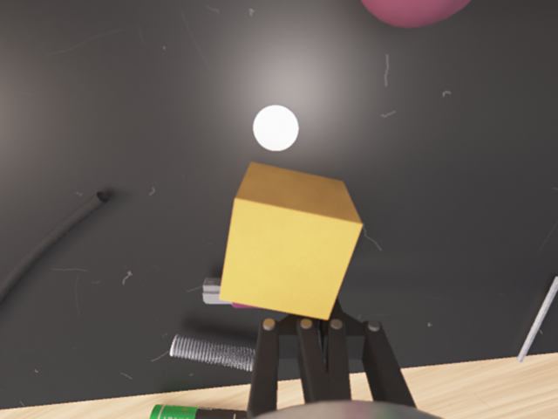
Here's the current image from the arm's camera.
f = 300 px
Where along the depth axis is the spot at (54, 314), counting from the camera? Use centimetres.
Answer: 18.2 centimeters
Work out how far the cube @ (289, 241) is from the camera's viewpoint. Use centimetres.
Answer: 10.5 centimeters
What's the z-distance of the bolt @ (212, 352) from the camera? Use centimetres.
Answer: 17.3 centimeters
